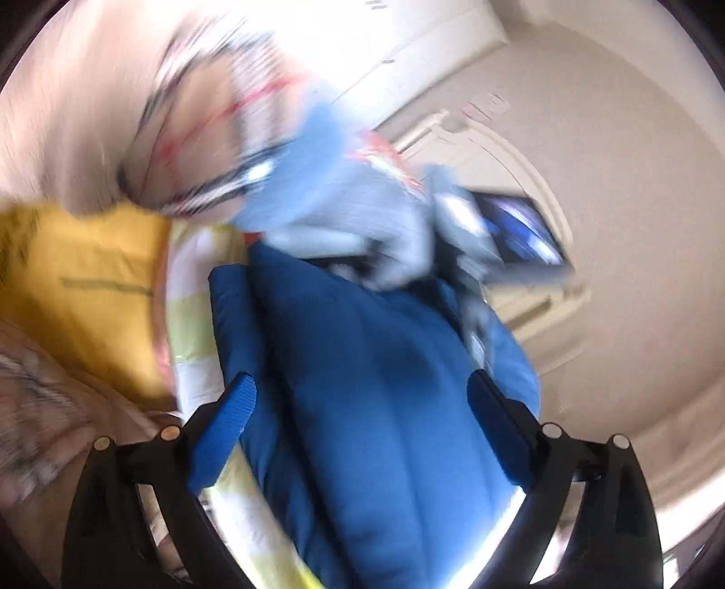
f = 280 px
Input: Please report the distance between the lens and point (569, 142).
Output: 1.040 m.
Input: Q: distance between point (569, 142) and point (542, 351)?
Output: 1.144 m.
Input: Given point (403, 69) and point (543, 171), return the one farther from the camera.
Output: Point (403, 69).
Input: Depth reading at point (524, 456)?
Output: 0.065 m.
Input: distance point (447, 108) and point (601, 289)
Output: 1.483 m.
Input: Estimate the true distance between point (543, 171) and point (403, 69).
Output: 1.128 m.
